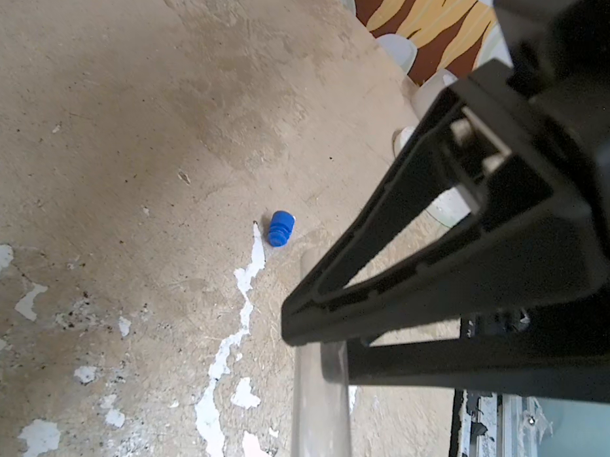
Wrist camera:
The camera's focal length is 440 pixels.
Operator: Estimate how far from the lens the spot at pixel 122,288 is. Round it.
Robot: 22 cm
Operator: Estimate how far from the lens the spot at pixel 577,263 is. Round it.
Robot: 8 cm
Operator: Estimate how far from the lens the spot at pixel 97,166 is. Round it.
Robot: 25 cm
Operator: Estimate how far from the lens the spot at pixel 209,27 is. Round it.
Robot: 38 cm
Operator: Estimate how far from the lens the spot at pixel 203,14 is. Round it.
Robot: 38 cm
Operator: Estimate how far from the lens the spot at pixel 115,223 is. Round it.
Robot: 23 cm
